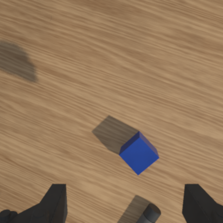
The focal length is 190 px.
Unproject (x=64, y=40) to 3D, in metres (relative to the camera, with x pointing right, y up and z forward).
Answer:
(-0.058, 0.088, 0.238)

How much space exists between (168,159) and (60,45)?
19.4 cm

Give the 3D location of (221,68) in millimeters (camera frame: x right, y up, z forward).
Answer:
(124, 48, 219)

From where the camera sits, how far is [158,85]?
0.754ft

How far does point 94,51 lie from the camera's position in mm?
235

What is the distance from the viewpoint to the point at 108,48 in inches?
9.15

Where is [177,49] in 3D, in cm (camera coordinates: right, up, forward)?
(7.6, 7.0, 22.3)

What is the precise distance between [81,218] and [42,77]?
0.197m

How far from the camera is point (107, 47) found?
232mm

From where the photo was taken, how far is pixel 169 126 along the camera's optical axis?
0.767 feet

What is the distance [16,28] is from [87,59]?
0.332ft

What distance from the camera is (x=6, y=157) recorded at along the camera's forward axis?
10.54 inches

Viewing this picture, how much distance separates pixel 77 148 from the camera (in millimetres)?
253

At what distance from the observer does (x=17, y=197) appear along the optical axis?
0.273m

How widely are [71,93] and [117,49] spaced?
3.10 inches

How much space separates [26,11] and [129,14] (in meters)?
0.129

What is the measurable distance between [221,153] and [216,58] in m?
0.110

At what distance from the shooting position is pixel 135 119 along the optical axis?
9.38 inches
